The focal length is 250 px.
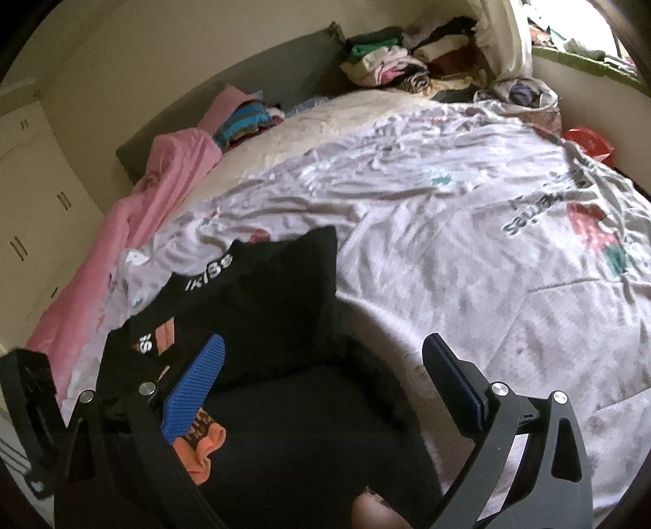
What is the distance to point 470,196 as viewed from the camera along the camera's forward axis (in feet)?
0.845

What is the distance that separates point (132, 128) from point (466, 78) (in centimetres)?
267.4

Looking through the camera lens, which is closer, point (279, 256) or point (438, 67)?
point (279, 256)

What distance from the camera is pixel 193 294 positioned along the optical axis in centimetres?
31.8

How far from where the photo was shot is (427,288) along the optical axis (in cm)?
20.7

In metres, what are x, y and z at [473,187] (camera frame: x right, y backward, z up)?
(0.193, -0.268, 0.103)

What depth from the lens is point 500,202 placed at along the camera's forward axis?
23.0 centimetres

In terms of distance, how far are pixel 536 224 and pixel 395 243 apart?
16.3cm

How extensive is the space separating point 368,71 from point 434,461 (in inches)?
65.83

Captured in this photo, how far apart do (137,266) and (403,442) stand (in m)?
0.700

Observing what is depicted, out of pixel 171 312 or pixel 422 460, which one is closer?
pixel 422 460

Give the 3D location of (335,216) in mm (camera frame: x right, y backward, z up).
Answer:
(16, -338, 69)

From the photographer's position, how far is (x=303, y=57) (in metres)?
1.364

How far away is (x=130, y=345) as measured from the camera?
0.941 ft

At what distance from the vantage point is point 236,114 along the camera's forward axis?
1.298 meters

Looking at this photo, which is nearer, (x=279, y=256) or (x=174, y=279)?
(x=279, y=256)

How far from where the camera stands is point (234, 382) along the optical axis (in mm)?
199

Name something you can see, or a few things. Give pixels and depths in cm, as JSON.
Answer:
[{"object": "pink cloth", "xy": [163, 179], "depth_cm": 91.2}, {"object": "white printed sheet", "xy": [468, 228], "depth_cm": 22.9}]
